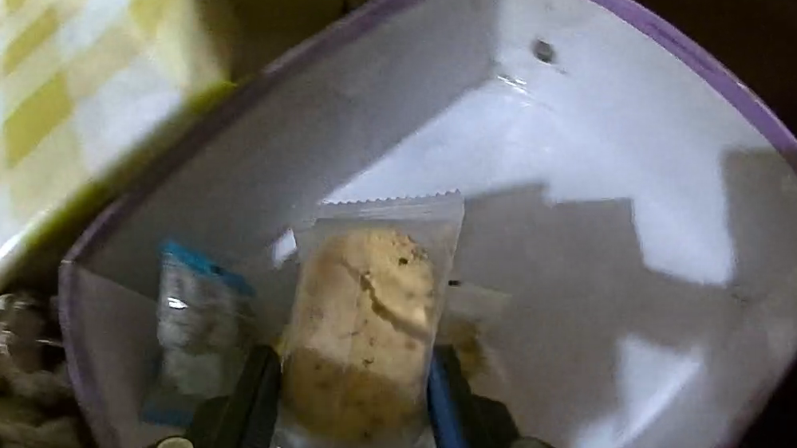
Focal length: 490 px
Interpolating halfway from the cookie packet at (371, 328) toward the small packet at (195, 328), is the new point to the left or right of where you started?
left

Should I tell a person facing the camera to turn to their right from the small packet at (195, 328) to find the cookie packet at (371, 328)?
no

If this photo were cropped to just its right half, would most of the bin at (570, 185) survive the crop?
yes

